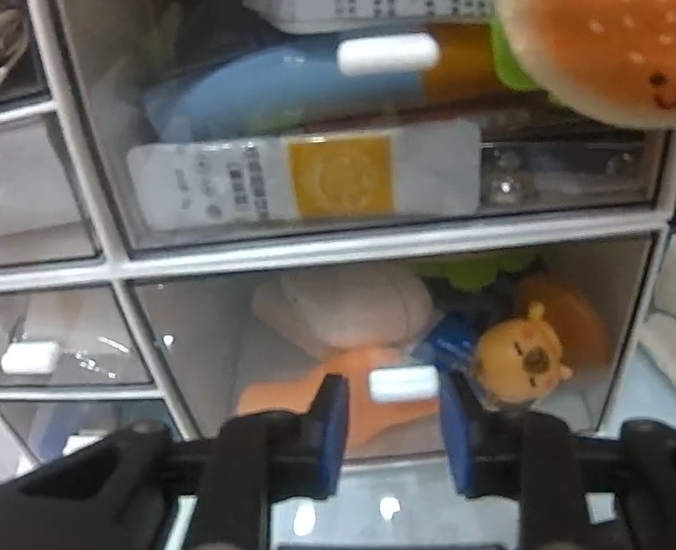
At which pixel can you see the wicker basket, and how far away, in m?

No wicker basket in view, so I can't say.

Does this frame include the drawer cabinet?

yes

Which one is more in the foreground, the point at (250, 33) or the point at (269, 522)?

the point at (269, 522)

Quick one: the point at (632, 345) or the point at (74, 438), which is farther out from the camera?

the point at (74, 438)

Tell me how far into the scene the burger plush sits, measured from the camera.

~0.078 m

